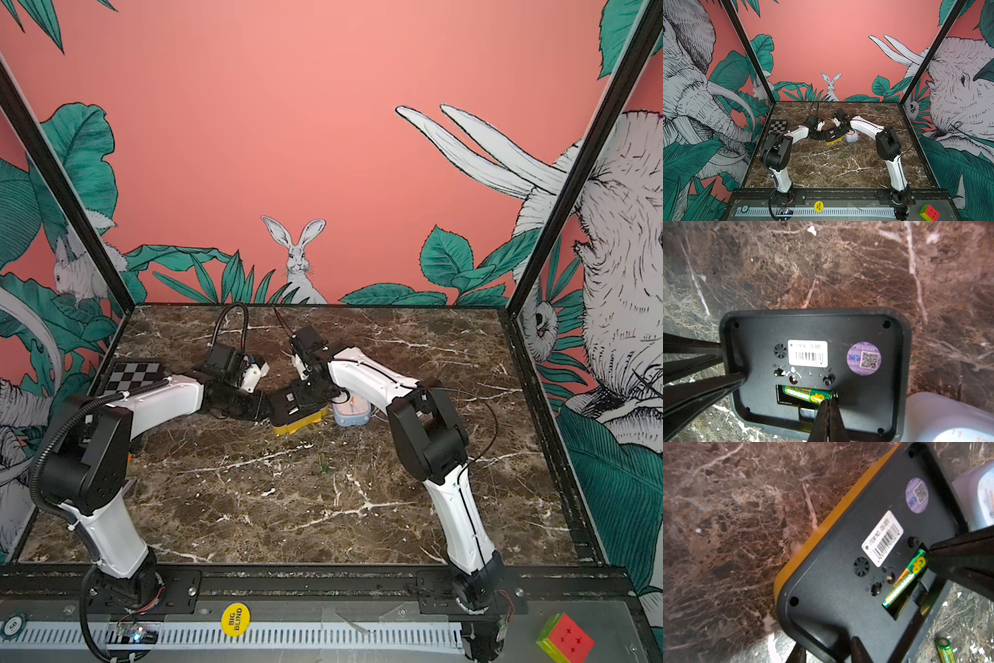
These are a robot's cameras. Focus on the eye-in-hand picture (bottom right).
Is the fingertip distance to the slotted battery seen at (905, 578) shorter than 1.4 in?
Nope.

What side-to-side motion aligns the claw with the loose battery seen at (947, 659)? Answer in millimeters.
135 right

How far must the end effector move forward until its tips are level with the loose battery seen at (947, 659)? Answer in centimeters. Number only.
4.5

